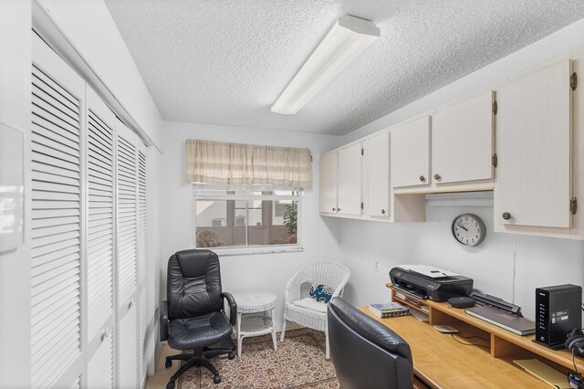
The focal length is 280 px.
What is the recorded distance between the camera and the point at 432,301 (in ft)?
6.47

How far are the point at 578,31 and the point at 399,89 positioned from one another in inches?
40.9

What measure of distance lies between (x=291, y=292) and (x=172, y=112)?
96.4 inches

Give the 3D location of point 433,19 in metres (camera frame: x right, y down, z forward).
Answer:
(0.72, -0.88, 1.43)

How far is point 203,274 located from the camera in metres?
2.99

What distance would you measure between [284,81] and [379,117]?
4.46 ft

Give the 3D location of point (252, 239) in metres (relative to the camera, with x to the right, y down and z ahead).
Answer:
(-0.50, 0.57, 3.57)

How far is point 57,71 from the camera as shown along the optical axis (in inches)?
36.8

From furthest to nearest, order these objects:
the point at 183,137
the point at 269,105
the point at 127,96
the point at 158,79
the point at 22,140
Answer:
1. the point at 183,137
2. the point at 269,105
3. the point at 158,79
4. the point at 127,96
5. the point at 22,140

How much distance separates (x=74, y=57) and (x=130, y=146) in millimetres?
1025

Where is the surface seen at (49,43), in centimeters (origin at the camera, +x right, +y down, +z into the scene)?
(-78, -49, 91)

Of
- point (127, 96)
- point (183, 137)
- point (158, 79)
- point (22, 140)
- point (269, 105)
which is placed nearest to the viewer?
point (22, 140)

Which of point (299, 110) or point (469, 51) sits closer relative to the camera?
point (469, 51)

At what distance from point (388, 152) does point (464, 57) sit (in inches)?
32.6

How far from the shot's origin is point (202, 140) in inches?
129

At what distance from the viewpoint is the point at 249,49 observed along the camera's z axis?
1705 mm

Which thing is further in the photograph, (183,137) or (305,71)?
(183,137)

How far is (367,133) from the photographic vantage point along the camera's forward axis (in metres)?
3.30

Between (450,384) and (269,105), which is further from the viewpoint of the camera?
(269,105)

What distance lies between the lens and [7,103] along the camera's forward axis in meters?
0.61

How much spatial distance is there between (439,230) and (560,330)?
3.37 ft

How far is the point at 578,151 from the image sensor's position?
118cm

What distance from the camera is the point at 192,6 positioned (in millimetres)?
1333
